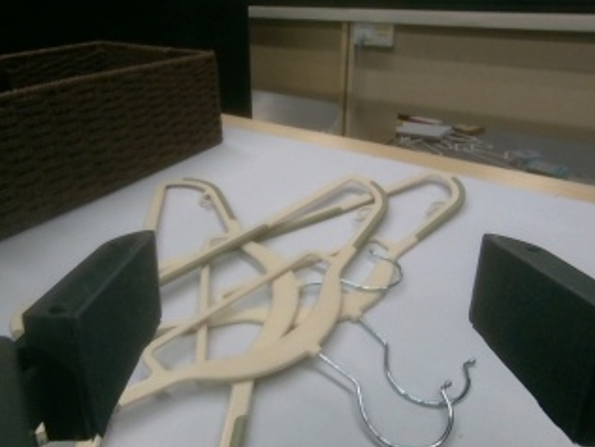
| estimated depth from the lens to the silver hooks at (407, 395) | 23 cm |
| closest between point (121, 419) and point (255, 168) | point (121, 419) |
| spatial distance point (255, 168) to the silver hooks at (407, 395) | 33 cm |
